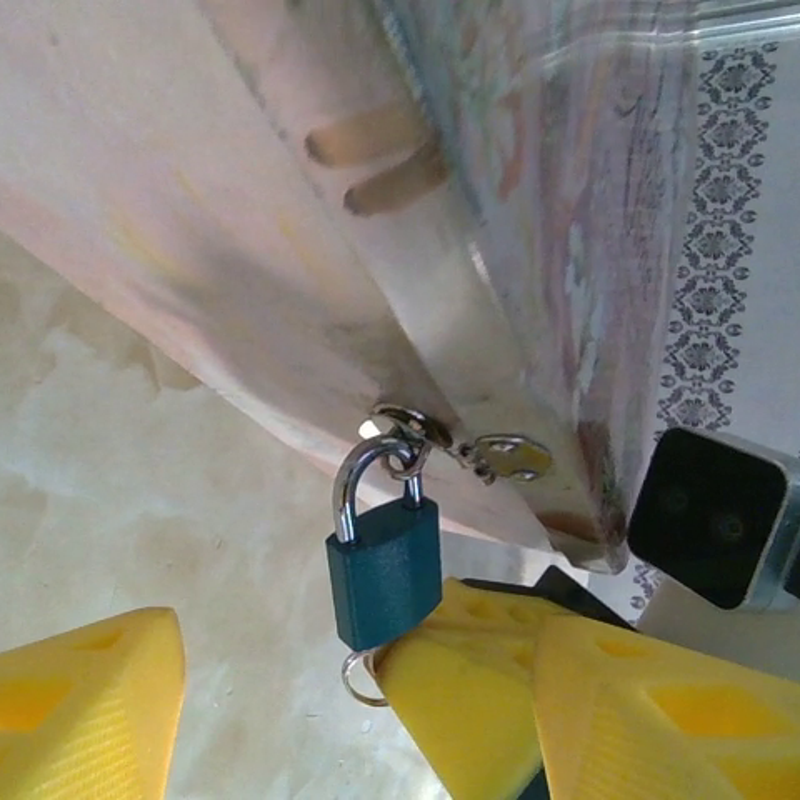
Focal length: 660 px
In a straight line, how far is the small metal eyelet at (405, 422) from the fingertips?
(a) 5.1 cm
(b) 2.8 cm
(a)
